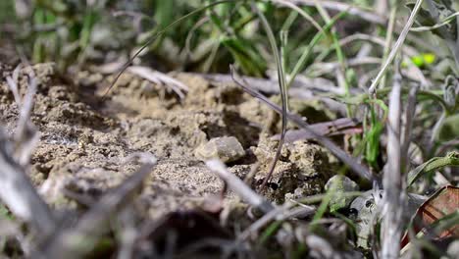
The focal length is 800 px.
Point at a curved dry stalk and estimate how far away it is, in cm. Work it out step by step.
Pixel: (238, 185)
Opposite edges: (208, 160), (269, 211)
Size in pixels = √((269 − 208)² + (211 − 160)²) = 80 px
Physical size ≈ 2.8 cm
Depth = focal length × physical size / size in pixels = 800 × 2.8 / 80 = 28.0 cm
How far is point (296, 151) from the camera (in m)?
0.378
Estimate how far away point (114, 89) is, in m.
0.452
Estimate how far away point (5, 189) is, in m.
0.254
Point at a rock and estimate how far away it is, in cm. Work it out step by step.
Pixel: (221, 149)
Opposite edges: (195, 150), (242, 148)
Size in pixels = √((242 − 195)² + (150 − 148)²) = 47 px
Physical size ≈ 2.2 cm
Depth = focal length × physical size / size in pixels = 800 × 2.2 / 47 = 37.4 cm
